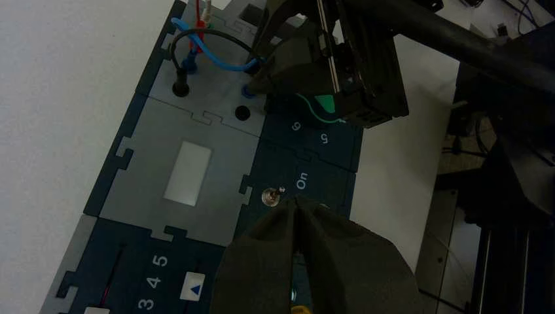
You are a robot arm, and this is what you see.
Is the spot at (82, 162) nearer than 50 cm to the camera or not? Return JSON.
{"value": true}
Which is further into the scene, the spot at (269, 275) or the spot at (379, 113)? Return JSON.
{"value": "spot at (379, 113)"}
Is the distance from the camera to the spot at (26, 240) greater than the distance to the spot at (48, 299)? Return JSON.
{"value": true}
Give the 3D distance separating the spot at (18, 197) and the spot at (48, 299). Measure in centimeters. Return JSON.
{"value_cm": 10.3}
